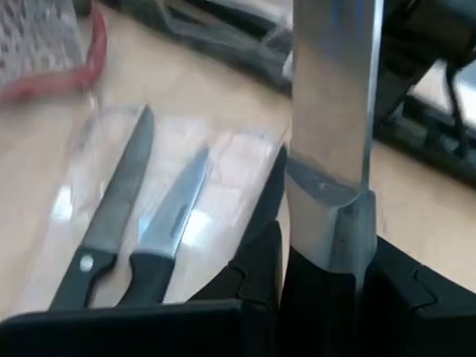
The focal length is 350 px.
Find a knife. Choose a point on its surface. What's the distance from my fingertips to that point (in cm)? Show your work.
Where the fingertips would meet: at (313, 233), depth ~ 11.0 cm
Knife: at (94, 260), depth ~ 18.1 cm
Forward = object depth - fingertip depth = 18.1 - 11.0 = 7.1 cm
Right of the fingertips ~ -10.7 cm
Down from the fingertips ~ 2.7 cm
Total distance = sqrt(forward**2 + right**2 + down**2) = sqrt(7.1**2 + (-10.7)**2 + 2.7**2) = 13.1 cm
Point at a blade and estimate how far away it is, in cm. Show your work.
Location: (110, 217)
Edges: (112, 174), (139, 185)
Apparent span = sqrt((139 - 112)**2 + (185 - 174)**2) = 29 px
Physical span ~ 1.8 cm
Depth = focal length * physical span / apparent span = 350 * 1.8 / 29 = 21.7 cm
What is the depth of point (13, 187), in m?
0.197
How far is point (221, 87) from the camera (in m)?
0.292
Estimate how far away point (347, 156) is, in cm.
7.0
